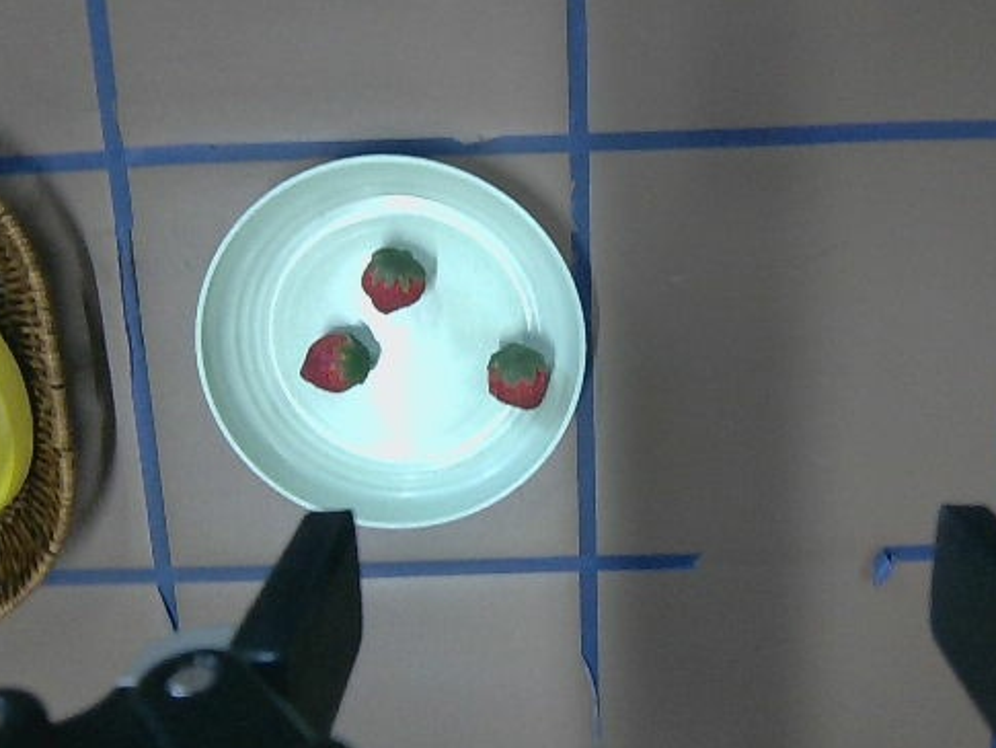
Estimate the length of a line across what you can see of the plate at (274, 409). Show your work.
Real span ~ 19.9 cm
Edge pixels: (204, 284), (577, 399)
Apparent span = sqrt((577 - 204)**2 + (399 - 284)**2) = 390 px
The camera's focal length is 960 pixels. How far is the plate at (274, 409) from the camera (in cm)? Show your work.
Distance from the camera = focal length * real span / apparent span = 960 * 19.9 / 390 = 49.0 cm
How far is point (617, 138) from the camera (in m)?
0.494
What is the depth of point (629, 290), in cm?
51.0
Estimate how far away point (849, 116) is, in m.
0.491
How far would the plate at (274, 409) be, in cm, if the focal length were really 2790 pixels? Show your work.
Distance from the camera = focal length * real span / apparent span = 2790 * 19.9 / 390 = 142.4 cm
